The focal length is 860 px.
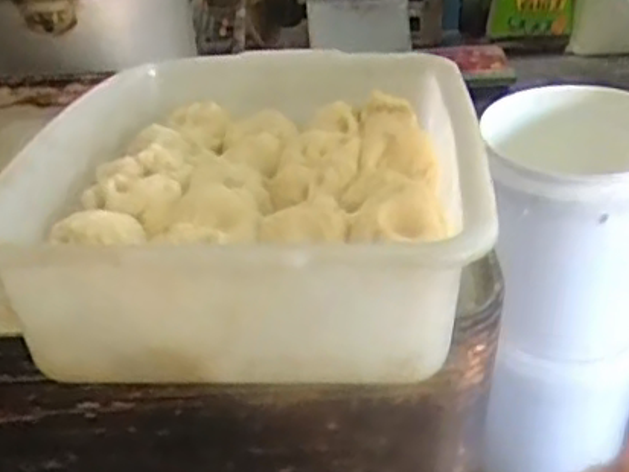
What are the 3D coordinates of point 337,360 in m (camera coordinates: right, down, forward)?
(0.012, 0.063, 0.435)

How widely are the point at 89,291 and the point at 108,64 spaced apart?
679 mm

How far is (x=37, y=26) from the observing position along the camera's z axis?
3.159 ft

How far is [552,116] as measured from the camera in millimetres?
1426

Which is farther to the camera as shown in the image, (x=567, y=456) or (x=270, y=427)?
(x=567, y=456)

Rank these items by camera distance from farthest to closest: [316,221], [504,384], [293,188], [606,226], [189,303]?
1. [504,384]
2. [606,226]
3. [293,188]
4. [316,221]
5. [189,303]

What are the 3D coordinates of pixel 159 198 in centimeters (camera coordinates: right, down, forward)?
(-9.8, -2.4, 54.9)

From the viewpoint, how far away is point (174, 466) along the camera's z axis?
581mm

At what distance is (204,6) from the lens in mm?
2464

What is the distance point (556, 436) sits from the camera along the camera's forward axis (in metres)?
1.55

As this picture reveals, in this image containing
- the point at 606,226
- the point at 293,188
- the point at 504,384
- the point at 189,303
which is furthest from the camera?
the point at 504,384

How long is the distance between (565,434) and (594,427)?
0.06 meters

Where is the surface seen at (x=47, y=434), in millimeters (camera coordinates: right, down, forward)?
(-168, 126, 562)

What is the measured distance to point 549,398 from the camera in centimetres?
150.6

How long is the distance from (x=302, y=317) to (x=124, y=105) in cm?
31.1

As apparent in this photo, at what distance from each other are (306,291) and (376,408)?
189 millimetres

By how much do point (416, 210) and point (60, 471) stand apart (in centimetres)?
28.8

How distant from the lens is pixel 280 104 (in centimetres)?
69.0

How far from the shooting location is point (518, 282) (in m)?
1.33

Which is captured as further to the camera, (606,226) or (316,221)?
(606,226)

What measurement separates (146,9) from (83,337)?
2.230 ft

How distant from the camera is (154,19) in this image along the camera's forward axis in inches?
41.09
